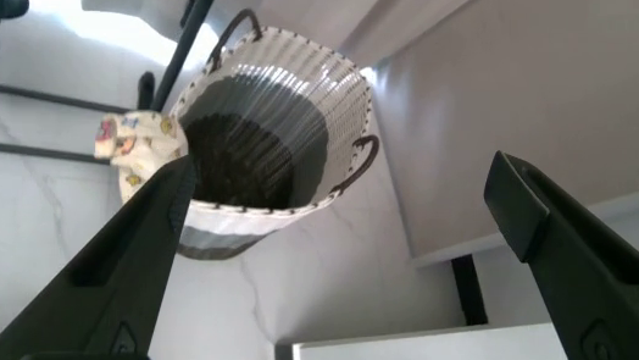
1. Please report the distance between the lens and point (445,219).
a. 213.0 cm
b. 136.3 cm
b
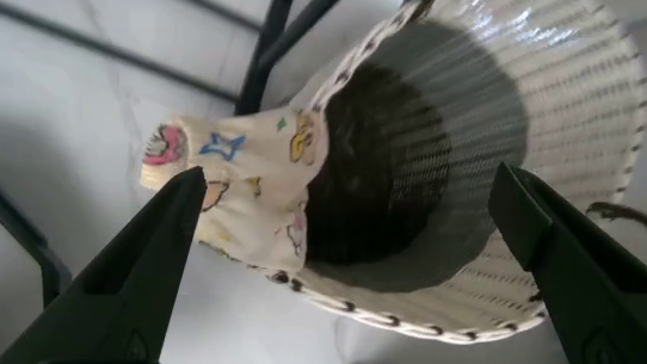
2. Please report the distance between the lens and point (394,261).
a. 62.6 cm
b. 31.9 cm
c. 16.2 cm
a
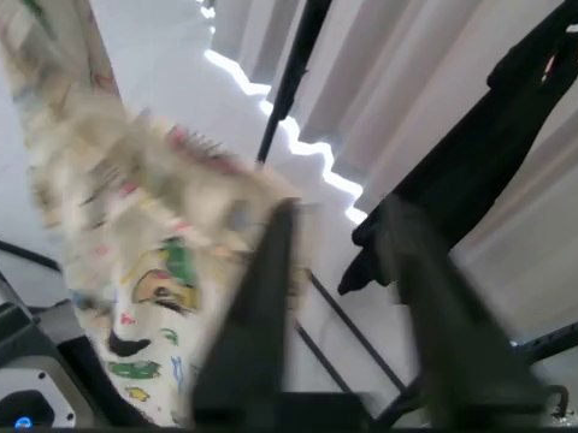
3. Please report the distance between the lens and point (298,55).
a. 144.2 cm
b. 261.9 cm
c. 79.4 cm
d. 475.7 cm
c
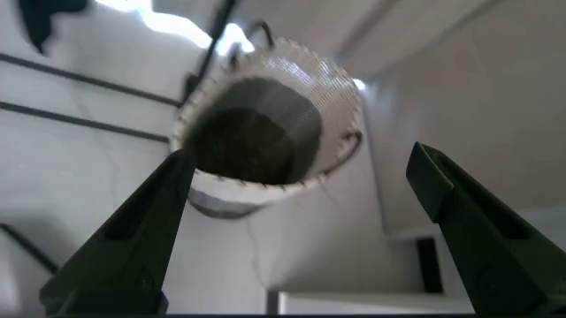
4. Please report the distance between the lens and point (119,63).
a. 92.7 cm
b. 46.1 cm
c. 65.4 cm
a
